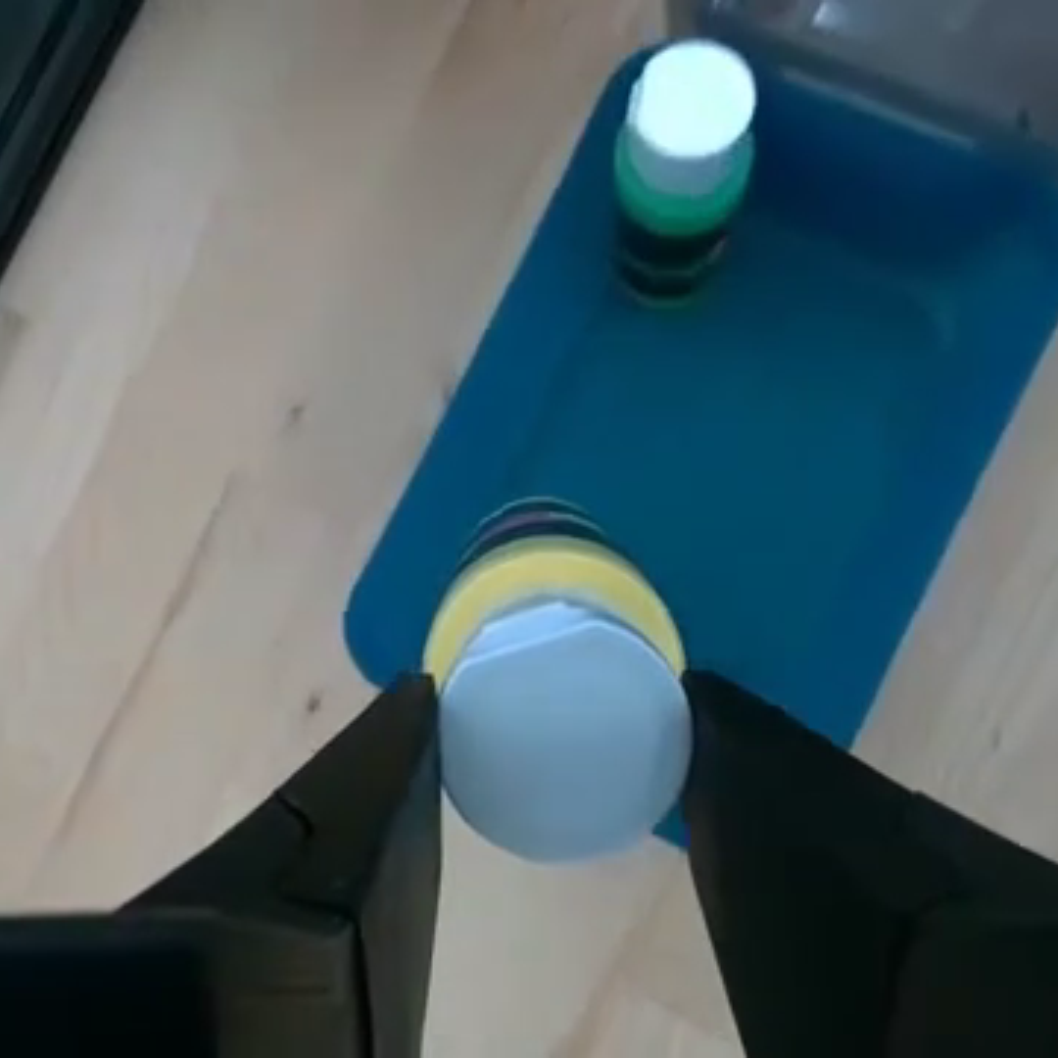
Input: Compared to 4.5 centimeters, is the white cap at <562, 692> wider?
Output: No
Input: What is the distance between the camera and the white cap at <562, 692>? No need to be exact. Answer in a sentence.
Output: The white cap at <562, 692> has a depth from the camera of 9 centimeters.
